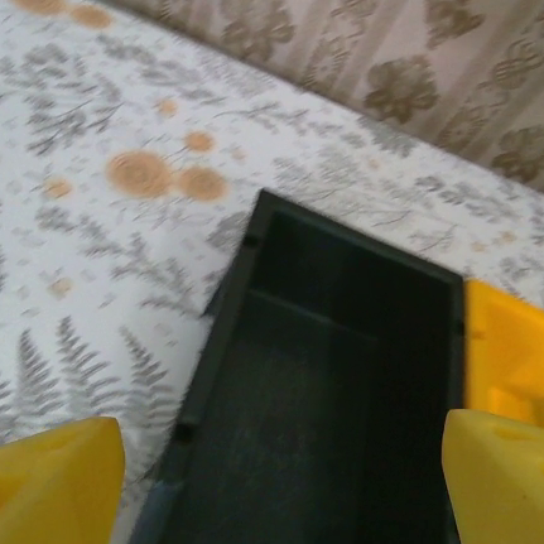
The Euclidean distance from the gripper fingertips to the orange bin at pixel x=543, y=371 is 263 mm.
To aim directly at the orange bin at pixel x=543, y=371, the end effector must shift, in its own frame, down.
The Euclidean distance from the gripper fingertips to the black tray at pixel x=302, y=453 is 178 mm.
